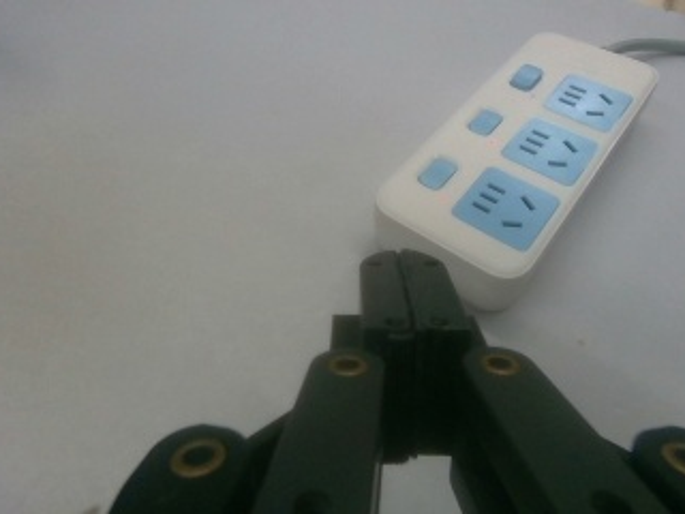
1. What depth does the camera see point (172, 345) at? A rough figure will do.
19cm
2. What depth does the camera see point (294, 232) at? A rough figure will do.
22cm
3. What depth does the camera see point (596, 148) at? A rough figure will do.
20cm
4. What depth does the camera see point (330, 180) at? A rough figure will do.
24cm
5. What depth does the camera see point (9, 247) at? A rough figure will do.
23cm
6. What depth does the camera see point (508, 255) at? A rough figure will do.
17cm
